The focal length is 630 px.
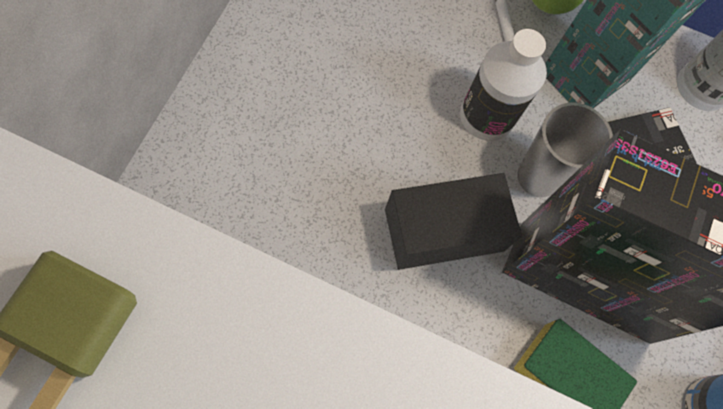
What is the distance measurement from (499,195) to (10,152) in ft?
1.495

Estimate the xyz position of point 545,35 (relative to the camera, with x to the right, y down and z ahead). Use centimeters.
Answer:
(21.8, -20.1, 75.2)

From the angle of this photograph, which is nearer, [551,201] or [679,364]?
[551,201]

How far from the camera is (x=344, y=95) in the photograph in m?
0.703

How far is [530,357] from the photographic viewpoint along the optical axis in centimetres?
58.7

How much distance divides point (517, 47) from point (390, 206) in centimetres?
19.1

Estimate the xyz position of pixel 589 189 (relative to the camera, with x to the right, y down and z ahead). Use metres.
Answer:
(0.167, -0.011, 0.464)

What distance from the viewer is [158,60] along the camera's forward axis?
0.623 m

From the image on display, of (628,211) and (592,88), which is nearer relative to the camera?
(628,211)

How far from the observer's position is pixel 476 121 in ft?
2.209

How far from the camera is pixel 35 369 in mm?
220

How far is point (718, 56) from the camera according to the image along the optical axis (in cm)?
67.1

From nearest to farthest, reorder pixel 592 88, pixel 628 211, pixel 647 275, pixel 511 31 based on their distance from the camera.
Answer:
1. pixel 628 211
2. pixel 647 275
3. pixel 592 88
4. pixel 511 31

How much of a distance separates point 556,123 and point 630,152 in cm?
18.1

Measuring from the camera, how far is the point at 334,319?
0.235 m

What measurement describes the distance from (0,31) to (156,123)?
0.273 meters

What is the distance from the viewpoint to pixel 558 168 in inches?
23.34
